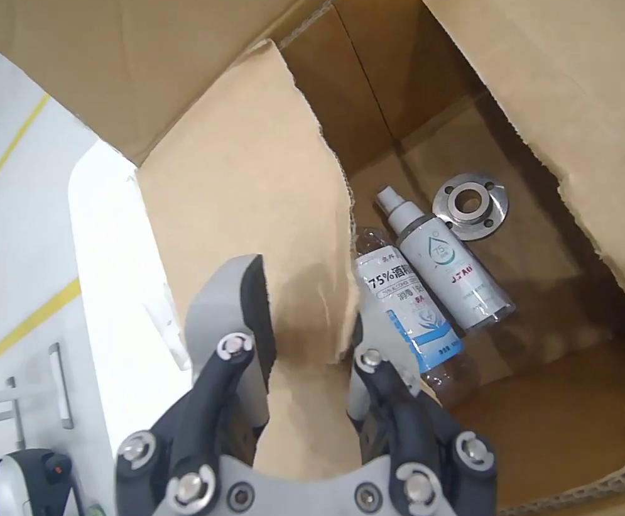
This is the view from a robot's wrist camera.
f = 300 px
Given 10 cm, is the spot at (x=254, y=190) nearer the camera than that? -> no
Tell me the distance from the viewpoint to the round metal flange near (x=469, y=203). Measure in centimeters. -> 24.7 cm
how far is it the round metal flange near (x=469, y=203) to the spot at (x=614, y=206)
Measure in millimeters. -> 138 mm
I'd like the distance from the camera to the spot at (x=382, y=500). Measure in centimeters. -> 5.3 cm
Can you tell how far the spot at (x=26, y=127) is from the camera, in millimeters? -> 2092 mm
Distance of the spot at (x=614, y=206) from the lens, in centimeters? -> 11.2 cm
